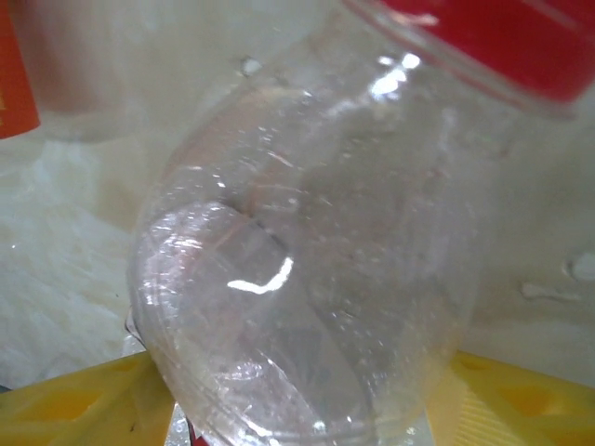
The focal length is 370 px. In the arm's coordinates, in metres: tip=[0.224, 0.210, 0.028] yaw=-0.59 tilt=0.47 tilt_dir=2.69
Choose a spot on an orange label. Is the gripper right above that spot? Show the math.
Orange label: at (19, 118)
Spot straight below the gripper: (300, 364)
Gap right in the picture ≈ -0.086 m
Gap up in the picture ≈ 0.054 m
Picture right, in the arm's axes = (cos(yaw), sin(yaw)) = (cos(-0.59), sin(-0.59)) = (0.831, -0.556)
Picture up, in the arm's axes = (-sin(yaw), cos(yaw)) = (0.556, 0.831)
Move = gap right × picture right + gap up × picture up = -0.086 × (0.831, -0.556) + 0.054 × (0.556, 0.831) = (-0.041, 0.093) m
Goal = tip + move = (0.224, 0.210) + (-0.041, 0.093) = (0.183, 0.303) m
Distance to move = √((-0.041)² + 0.093²) = 0.102 m
Lined up (within 0.02 m)? 0.102 ≥ 0.02, so no
